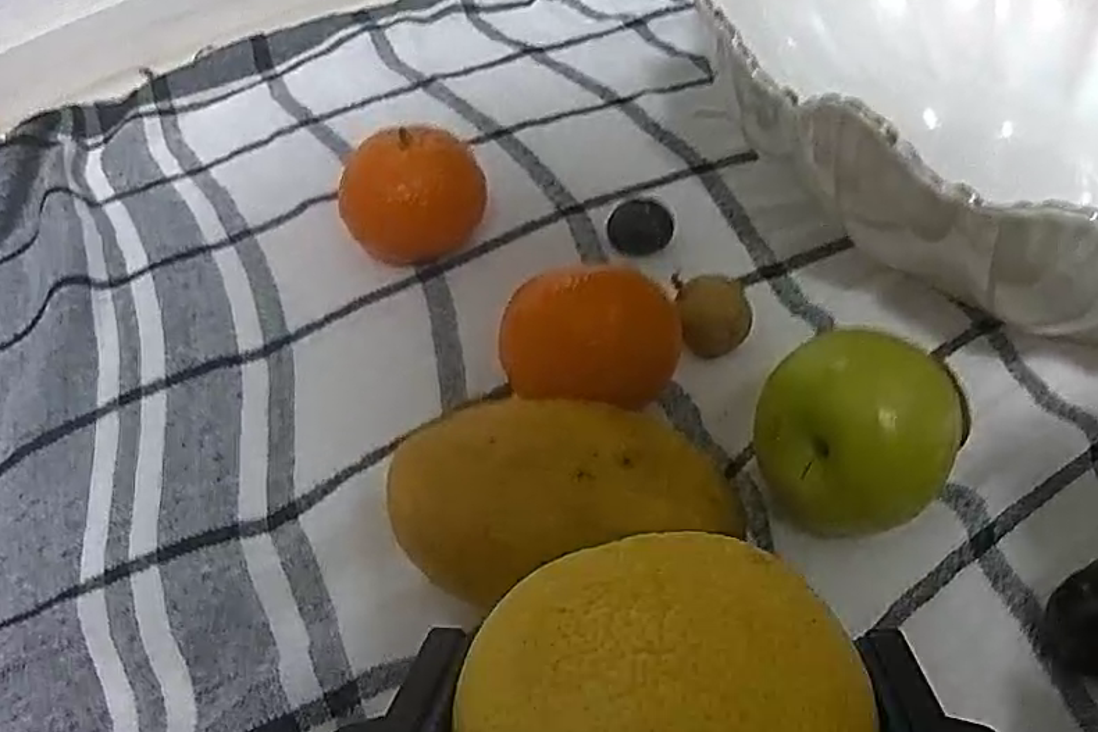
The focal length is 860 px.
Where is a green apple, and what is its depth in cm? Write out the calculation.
Pixel: (858, 431)
Opposite edges: (812, 534), (897, 336)
Size in pixels = √((897 − 812)² + (534 − 336)²) = 215 px
True size ≈ 4.9 cm
Depth = focal length × true size / size in pixels = 860 × 4.9 / 215 = 19.6 cm
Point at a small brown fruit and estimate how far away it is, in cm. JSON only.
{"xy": [712, 315], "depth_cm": 23.4}
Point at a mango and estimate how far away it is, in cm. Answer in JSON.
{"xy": [556, 493], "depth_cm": 17.1}
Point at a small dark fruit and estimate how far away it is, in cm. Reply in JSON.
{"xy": [640, 225], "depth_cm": 26.9}
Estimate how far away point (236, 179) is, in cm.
29.6
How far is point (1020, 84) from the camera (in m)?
0.362
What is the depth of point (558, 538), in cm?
16.9
